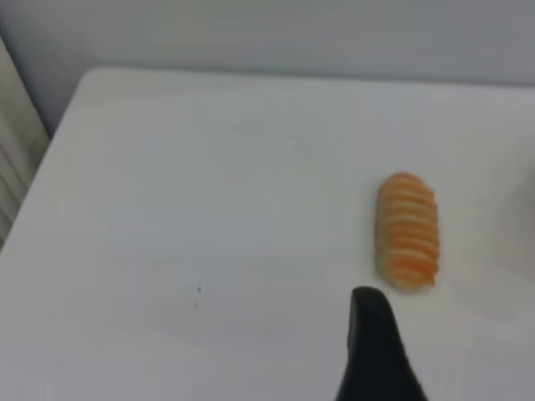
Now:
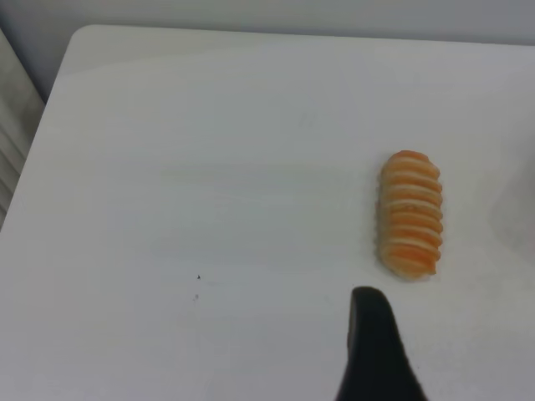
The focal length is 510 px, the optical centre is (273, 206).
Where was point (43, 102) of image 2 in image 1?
[49, 139]
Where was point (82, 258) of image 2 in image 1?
[84, 272]
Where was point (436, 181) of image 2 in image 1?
[432, 200]
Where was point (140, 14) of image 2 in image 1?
[148, 54]
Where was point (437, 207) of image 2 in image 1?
[434, 224]
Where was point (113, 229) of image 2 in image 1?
[115, 245]
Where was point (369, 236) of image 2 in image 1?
[367, 252]
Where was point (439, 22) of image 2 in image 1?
[427, 61]
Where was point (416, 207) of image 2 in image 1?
[413, 221]
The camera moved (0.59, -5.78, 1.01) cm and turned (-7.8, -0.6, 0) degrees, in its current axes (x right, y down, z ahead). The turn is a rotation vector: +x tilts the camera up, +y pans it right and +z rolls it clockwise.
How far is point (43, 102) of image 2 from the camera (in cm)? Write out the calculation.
Match in image 1: (49, 139)
Lens distortion: small
With the camera's turn undone = (49, 139) rotated by (7.8, 0.6, 0) degrees = (49, 67)
Disparity in y = 67 - 102 = -35 px
Pixels from centre = 67 - 206 = -139 px
Depth = (focal length * move down - pixels from centre * move ahead) / disparity = (510 * (-5.78) - (-139) * 1.01) / (-35) = (-2947.8 - (-140.39)) / (-35) = -2807.41 / (-35) = 80.2 cm
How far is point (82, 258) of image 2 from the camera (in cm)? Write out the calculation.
Match in image 1: (84, 272)
Lens distortion: small
With the camera's turn undone = (84, 272) rotated by (7.8, 0.6, 0) degrees = (92, 202)
Disparity in y = 202 - 258 = -56 px
Pixels from centre = 202 - 206 = -4 px
Depth = (focal length * move down - pixels from centre * move ahead) / disparity = (510 * (-5.78) - (-4) * 1.01) / (-56) = (-2947.8 - (-4.04)) / (-56) = -2943.76 / (-56) = 52.6 cm
